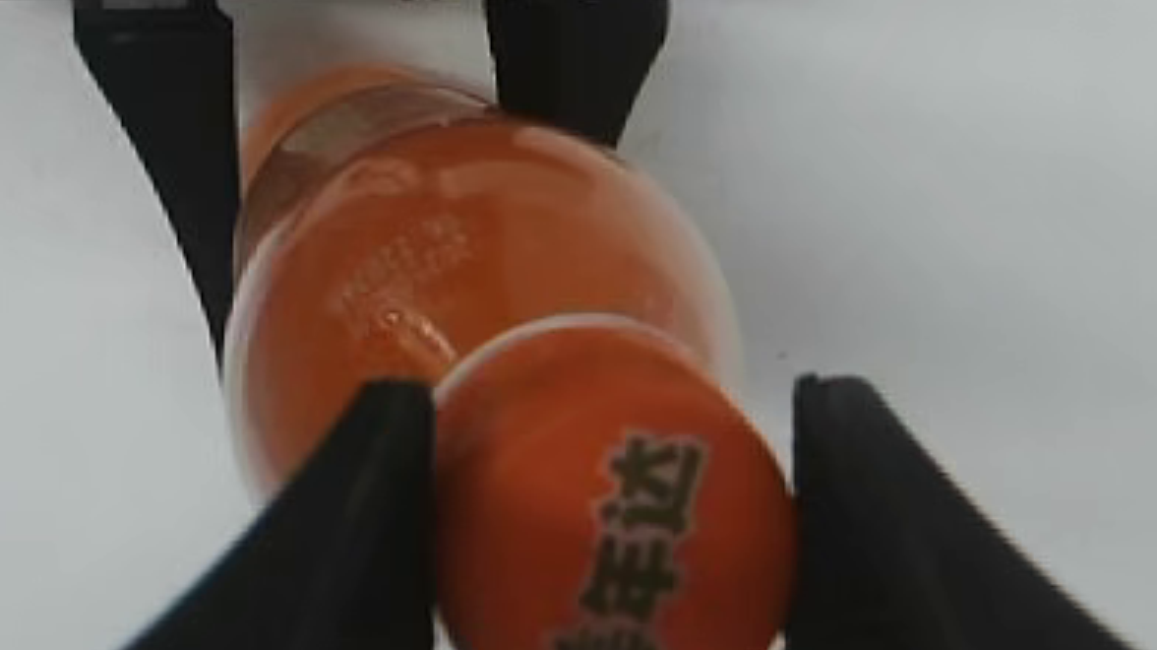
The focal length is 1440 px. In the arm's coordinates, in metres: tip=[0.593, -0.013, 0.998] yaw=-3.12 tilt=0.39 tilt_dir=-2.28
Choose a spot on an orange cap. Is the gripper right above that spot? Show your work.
Orange cap: at (612, 556)
Where the gripper would land: (619, 495)
Gap right in the picture ≈ -0.004 m
Gap up in the picture ≈ 0.000 m
Picture right, in the arm's axes = (cos(yaw), sin(yaw)) = (cos(-3.12), sin(-3.12)) = (-1.000, -0.022)
Picture up, in the arm's axes = (-sin(yaw), cos(yaw)) = (0.022, -1.000)
Move = gap right · picture right + gap up · picture up = -0.004 · (-1.000, -0.022) + 0.000 · (0.022, -1.000) = (0.004, 0.000) m
New position = tip + move = (0.593, -0.013) + (0.004, 0.000) = (0.597, -0.013) m
Length of the move = √(0.004² + 0.000²) = 0.004 m
Lined up (within 0.02 m)? 0.004 < 0.02, so yes
